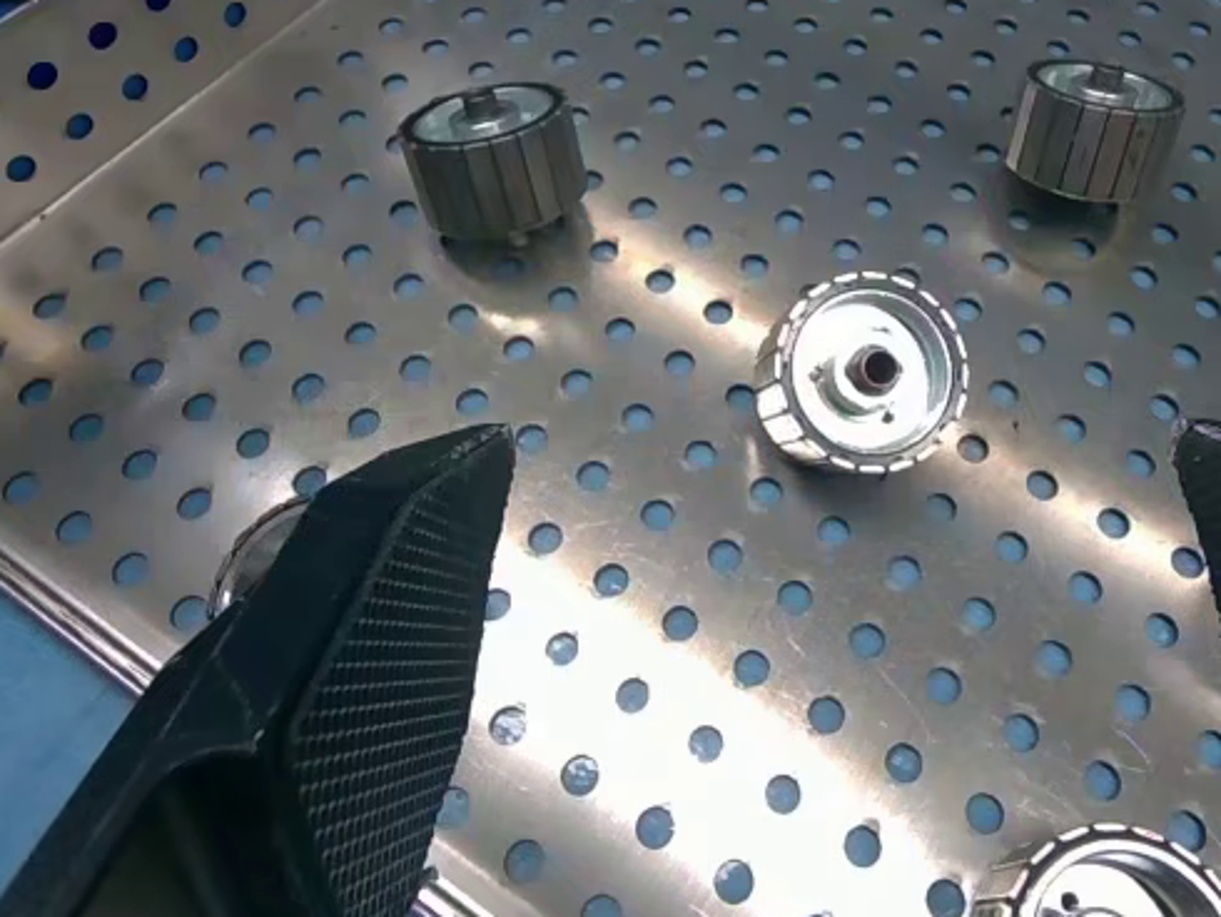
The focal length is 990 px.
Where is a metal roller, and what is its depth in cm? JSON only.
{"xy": [1092, 123], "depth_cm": 22.7}
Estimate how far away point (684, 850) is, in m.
0.17
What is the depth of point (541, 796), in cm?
17.6
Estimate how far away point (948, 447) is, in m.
0.22
